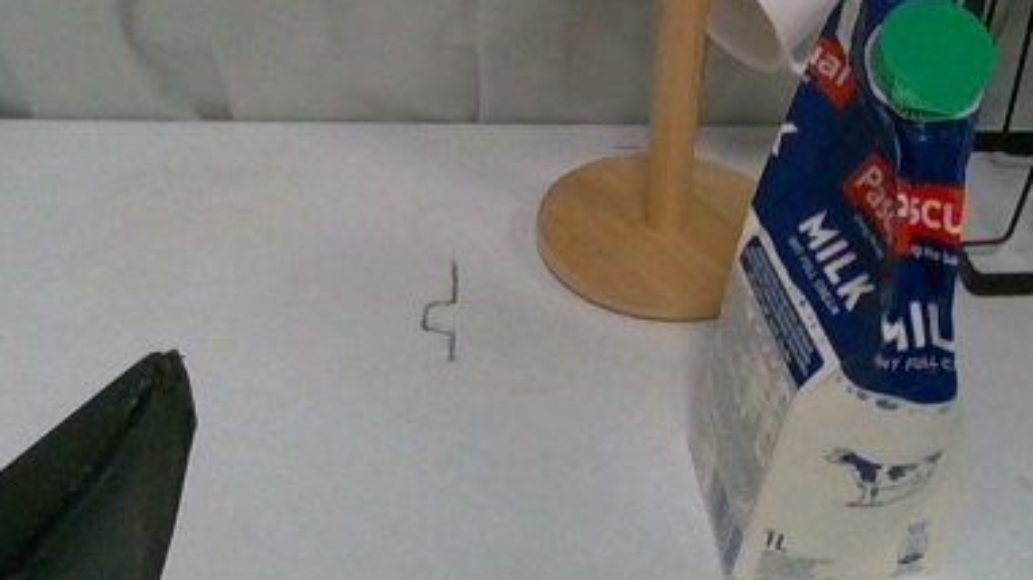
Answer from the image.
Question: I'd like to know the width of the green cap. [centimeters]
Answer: 2.8

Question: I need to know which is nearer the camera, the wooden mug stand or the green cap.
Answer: green cap

